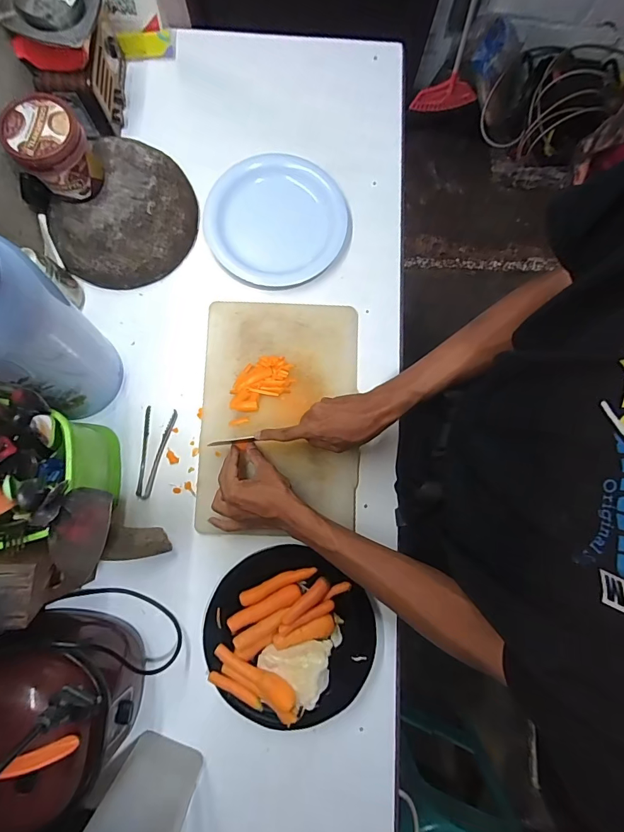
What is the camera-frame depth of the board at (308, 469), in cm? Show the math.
Edge pixels: (215, 302), (215, 533)
Actual size across the view ≈ 34.5 cm
Size in pixels = 533 - 302 = 231 px
Focal length ≈ 410 px
Distance from the camera = focal length · actual size / size in pixels = 410 · 34.5 / 231 = 61.2 cm
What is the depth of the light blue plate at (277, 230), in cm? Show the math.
Edge pixels: (201, 221), (351, 221)
Actual size across the view ≈ 23.8 cm
Size in pixels = 351 - 201 = 150 px
Distance from the camera = focal length · actual size / size in pixels = 410 · 23.8 / 150 = 65.1 cm
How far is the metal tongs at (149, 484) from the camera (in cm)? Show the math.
Edge pixels: (150, 407), (136, 496)
Actual size across the view ≈ 13.4 cm
Size in pixels = √((150 - 136)² + (496 - 407)²) = 90 px
Distance from the camera = focal length · actual size / size in pixels = 410 · 13.4 / 90 = 61.0 cm
